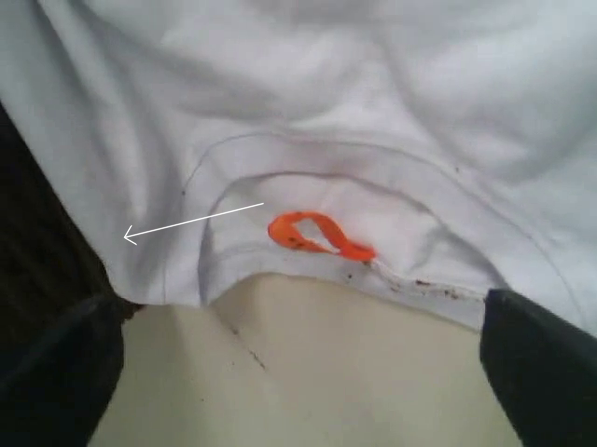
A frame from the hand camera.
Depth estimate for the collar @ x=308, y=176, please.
20.3 centimeters
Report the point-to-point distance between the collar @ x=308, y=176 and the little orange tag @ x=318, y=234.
2.8 centimeters
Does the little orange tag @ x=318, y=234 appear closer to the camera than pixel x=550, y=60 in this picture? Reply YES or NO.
NO
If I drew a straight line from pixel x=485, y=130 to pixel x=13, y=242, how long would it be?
20.2 centimeters
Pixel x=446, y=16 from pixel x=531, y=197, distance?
6.7 centimeters
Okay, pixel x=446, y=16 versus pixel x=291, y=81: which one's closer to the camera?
Pixel x=446, y=16
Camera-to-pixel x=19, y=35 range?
17.2 centimeters
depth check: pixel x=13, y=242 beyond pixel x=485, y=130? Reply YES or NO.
YES
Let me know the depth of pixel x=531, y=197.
15.9 centimeters
